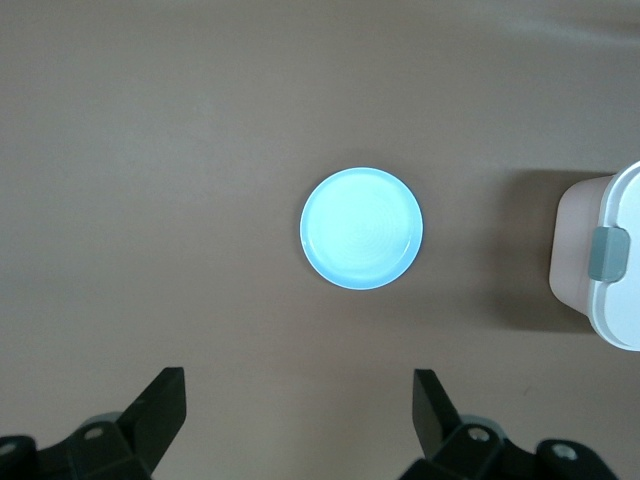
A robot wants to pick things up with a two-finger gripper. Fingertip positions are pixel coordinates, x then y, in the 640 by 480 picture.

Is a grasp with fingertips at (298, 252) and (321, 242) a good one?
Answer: Yes

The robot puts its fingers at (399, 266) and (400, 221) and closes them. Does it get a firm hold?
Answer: No

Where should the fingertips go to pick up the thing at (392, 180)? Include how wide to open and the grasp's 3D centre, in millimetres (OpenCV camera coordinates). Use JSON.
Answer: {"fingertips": [[380, 232], [419, 255]], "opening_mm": 71, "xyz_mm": [119, 0, 605]}

